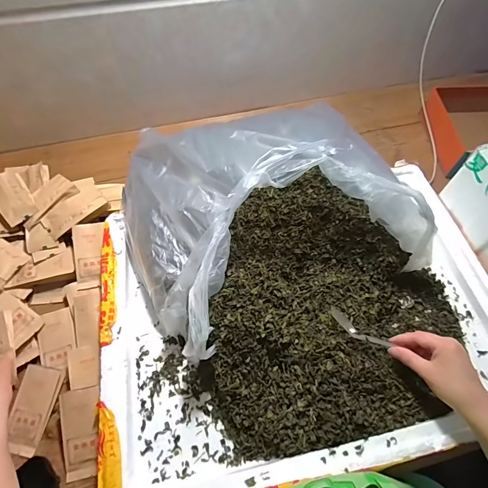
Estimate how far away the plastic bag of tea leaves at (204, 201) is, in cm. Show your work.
Edge pixels: (152, 317), (427, 203)
Physical span ≈ 47.3 cm
Apparent span = √((427 - 152)² + (317 - 203)²) = 298 px
Focal length ≈ 320 px
Distance = focal length × physical span / apparent span = 320 × 47.3 / 298 = 50.8 cm
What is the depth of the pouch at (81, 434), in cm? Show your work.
Edge pixels: (78, 389), (78, 480)
Physical span ≈ 12.1 cm
Apparent span = 480 - 389 = 91 px
Distance = focal length × physical span / apparent span = 320 × 12.1 / 91 = 42.5 cm
